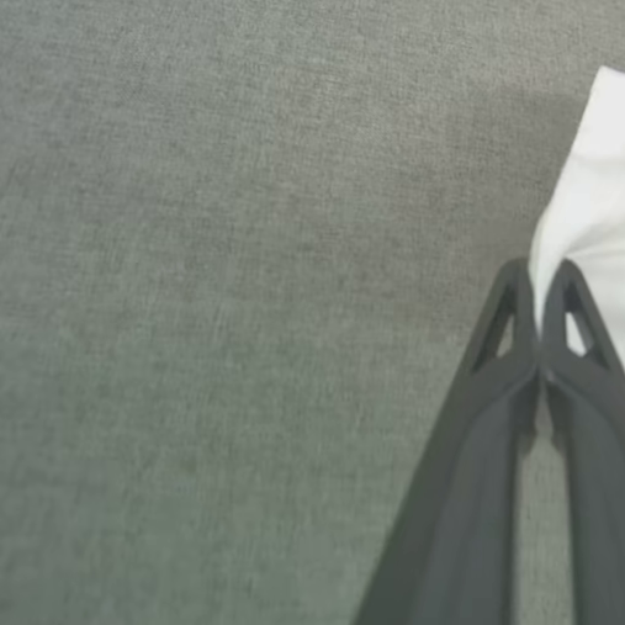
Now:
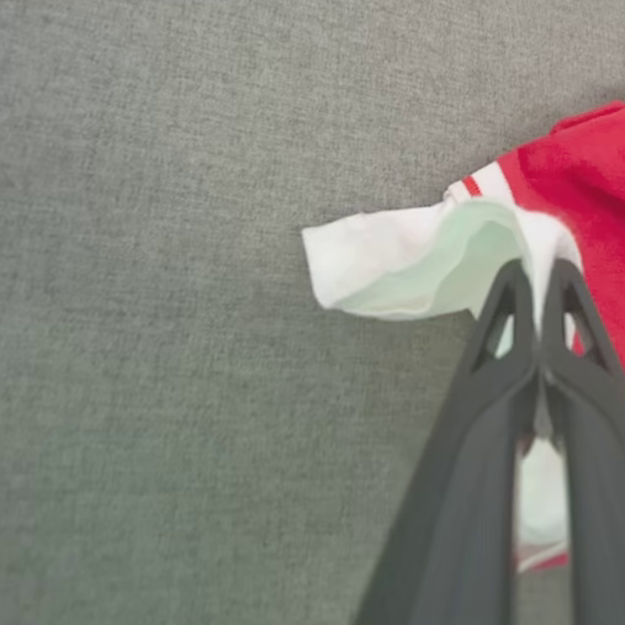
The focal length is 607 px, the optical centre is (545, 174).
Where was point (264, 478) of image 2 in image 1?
out of view
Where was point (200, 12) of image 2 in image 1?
out of view
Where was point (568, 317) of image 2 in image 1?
on the gripper
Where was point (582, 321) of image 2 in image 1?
on the gripper
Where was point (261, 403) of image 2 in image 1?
out of view
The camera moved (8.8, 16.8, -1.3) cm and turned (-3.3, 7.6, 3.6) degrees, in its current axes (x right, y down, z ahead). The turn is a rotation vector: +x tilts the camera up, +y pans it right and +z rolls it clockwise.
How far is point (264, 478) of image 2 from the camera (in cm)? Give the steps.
In image 1: out of view, so can't triangulate
Depth ≈ 15.2 cm
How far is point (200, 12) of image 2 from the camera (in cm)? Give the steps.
In image 1: out of view, so can't triangulate
Depth ≈ 17.5 cm
